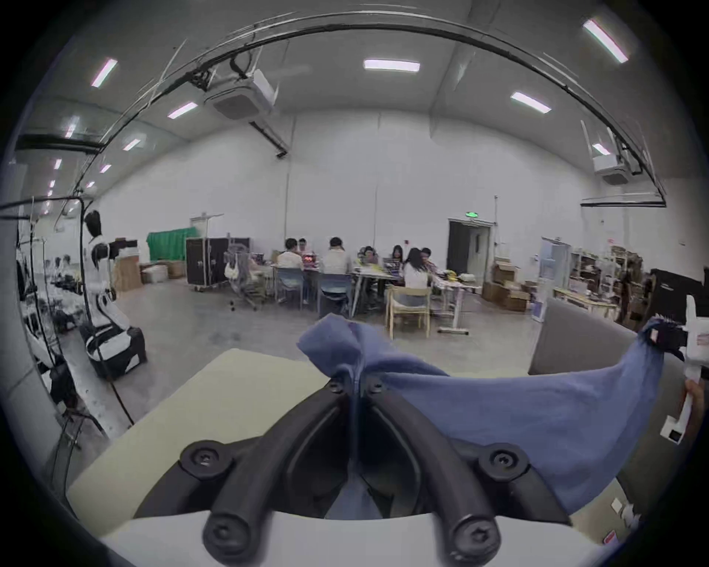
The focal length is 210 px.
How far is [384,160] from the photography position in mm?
5211

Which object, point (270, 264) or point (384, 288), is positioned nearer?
point (270, 264)

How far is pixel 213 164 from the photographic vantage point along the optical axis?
550.3 centimetres

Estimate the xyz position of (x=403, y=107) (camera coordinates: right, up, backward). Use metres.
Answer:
(1.464, 5.289, -4.694)

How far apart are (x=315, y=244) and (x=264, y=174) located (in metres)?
2.845

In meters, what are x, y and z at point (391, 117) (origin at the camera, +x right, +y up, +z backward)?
(1.110, 4.984, -4.907)

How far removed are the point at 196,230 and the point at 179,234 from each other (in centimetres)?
78.4

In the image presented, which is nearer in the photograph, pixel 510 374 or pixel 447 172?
pixel 510 374

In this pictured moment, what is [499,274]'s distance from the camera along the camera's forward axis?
16.115 feet

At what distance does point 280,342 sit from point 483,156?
7.159m

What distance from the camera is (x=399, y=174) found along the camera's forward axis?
17.255ft

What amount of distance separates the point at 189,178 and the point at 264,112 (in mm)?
5933

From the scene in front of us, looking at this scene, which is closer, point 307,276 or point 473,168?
point 307,276

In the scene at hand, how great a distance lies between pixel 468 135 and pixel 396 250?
4738mm

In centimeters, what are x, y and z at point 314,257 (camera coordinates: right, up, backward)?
(-73.8, 49.8, -382.2)

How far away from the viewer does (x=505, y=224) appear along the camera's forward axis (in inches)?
205.62

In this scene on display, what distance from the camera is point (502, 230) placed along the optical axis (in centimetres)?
527.3

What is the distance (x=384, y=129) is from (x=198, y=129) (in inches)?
255.63

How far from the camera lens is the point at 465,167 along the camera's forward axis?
5.024 meters

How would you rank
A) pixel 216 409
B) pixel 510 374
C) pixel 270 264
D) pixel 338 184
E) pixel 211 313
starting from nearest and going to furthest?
pixel 216 409, pixel 510 374, pixel 211 313, pixel 270 264, pixel 338 184

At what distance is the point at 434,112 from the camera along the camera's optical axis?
14.049 ft

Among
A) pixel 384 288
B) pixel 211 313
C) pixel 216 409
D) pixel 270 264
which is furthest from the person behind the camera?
pixel 384 288

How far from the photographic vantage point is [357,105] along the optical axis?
4.765 meters
